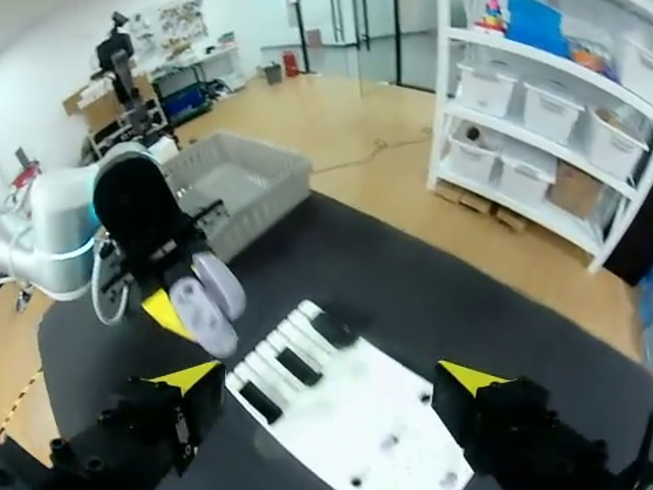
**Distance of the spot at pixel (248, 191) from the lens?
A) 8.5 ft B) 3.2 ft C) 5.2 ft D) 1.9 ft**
D)

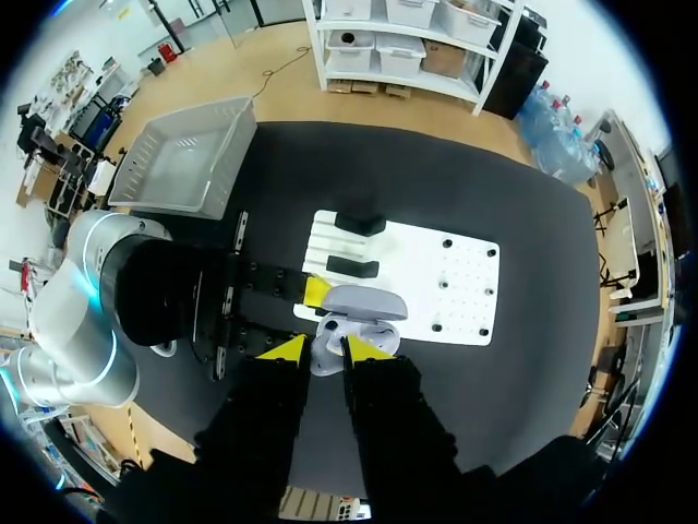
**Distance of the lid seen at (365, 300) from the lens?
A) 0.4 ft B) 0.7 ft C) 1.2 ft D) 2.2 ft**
A)

